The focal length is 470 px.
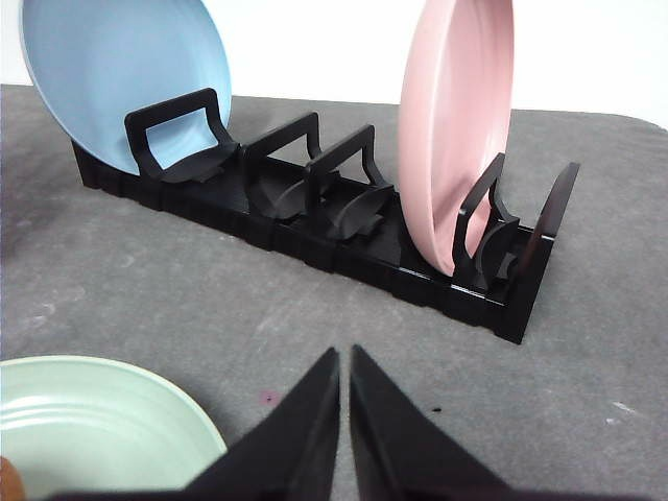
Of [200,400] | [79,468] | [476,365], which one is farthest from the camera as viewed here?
[476,365]

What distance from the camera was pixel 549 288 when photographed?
0.347 metres

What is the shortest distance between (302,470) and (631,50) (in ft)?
2.441

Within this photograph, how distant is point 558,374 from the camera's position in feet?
0.917

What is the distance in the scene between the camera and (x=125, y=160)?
0.405 metres

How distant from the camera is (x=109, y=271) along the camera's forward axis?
336 millimetres

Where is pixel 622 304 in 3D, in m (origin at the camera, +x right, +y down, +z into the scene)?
(0.198, 0.039, 0.337)

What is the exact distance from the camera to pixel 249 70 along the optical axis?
675mm

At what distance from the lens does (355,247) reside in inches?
14.33

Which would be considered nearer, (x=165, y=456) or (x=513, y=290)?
(x=165, y=456)

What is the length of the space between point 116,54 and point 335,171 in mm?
217

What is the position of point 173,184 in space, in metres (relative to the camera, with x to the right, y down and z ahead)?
(-0.147, -0.056, 0.412)

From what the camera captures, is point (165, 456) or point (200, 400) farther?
point (200, 400)

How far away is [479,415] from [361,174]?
0.296 m

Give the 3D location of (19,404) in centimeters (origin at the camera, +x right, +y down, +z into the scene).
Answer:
(-15.5, 7.5, 22.7)

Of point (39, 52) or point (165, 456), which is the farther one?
point (39, 52)

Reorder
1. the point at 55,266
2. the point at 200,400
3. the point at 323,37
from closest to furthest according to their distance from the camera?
the point at 200,400, the point at 55,266, the point at 323,37

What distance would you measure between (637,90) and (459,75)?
0.472 meters

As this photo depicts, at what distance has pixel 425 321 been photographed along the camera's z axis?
0.311 meters

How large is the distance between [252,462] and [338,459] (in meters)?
0.170

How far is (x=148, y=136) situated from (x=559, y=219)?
340 mm

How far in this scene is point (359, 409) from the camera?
0.093m

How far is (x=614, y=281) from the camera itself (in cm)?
35.9
